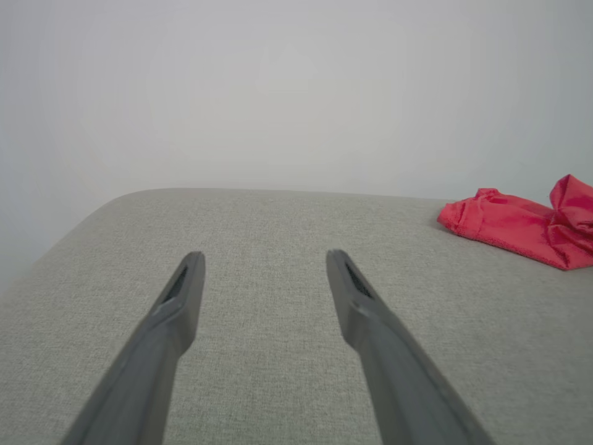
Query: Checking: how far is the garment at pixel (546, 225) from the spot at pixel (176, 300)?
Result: 45.9 cm
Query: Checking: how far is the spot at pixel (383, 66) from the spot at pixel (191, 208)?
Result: 39.4 cm
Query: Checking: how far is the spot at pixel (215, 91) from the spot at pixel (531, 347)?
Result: 53.7 cm
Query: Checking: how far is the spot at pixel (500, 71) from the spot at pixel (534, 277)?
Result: 39.4 cm
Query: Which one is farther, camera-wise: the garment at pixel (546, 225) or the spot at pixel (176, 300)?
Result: The garment at pixel (546, 225)
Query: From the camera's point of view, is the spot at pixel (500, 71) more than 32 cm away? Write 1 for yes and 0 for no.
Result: 1
